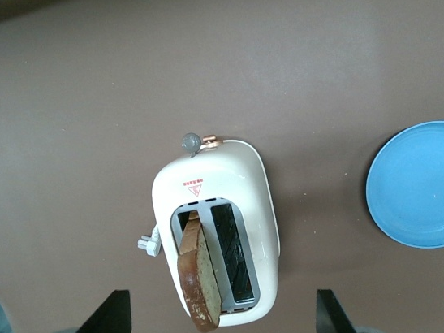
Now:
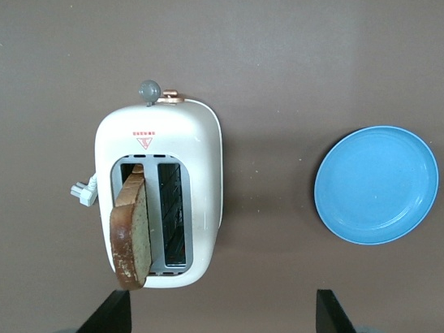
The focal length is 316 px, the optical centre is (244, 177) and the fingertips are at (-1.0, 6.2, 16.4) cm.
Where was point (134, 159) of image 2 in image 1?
[188, 207]
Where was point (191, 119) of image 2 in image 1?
[232, 160]
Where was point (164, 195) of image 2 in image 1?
[221, 234]
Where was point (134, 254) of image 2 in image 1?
[204, 296]
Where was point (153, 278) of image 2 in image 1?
[226, 317]
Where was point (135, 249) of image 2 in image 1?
[205, 292]
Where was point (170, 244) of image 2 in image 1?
[236, 281]
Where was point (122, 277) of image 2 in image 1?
[198, 320]
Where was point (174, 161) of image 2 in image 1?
[224, 202]
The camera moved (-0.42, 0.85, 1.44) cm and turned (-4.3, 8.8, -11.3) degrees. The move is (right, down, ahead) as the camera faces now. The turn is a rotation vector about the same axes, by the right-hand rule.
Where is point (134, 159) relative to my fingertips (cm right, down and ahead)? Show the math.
Match in image 1: (188, 207)
Lens distortion: small
With the camera's turn undone = (188, 207) rotated by (4.3, -8.8, 11.3) degrees = (134, 167)
Disparity in y = 167 - 159 = 8 px, too small to triangulate
Depth by eye: about 34.8 cm
Right of the camera = (x - centre x) * depth / focal length = (134 - 244) * 34.8 / 316 = -12.1 cm
Down from the camera = (y - centre y) * depth / focal length = (159 - 177) * 34.8 / 316 = -2.0 cm
From the fingertips = (right, down, depth) - fingertips = (-12.1, -2.0, 34.8) - (-1.0, 6.2, 16.4) = (-11.1, -8.2, 18.4) cm
Between the fingers? no
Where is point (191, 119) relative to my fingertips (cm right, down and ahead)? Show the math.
Match in image 1: (232, 160)
Lens distortion: small
With the camera's turn undone = (232, 160) rotated by (4.3, -8.8, 11.3) degrees = (189, 129)
Disparity in y = 129 - 119 = 10 px
Pixels from centre = 129 - 177 = -48 px
Depth = (focal length * move down - pixels from centre * move ahead) / disparity = (316 * 0.85 - (-48) * 1.44) / 10 = (268.6 - (-69.12)) / 10 = 337.72 / 10 = 33.8 cm
Right of the camera = (x - centre x) * depth / focal length = (191 - 244) * 33.8 / 316 = -5.7 cm
Down from the camera = (y - centre y) * depth / focal length = (119 - 177) * 33.8 / 316 = -6.2 cm
From the fingertips = (right, down, depth) - fingertips = (-5.7, -6.2, 33.8) - (-1.0, 6.2, 16.4) = (-4.7, -12.4, 17.4) cm
Between the fingers? no
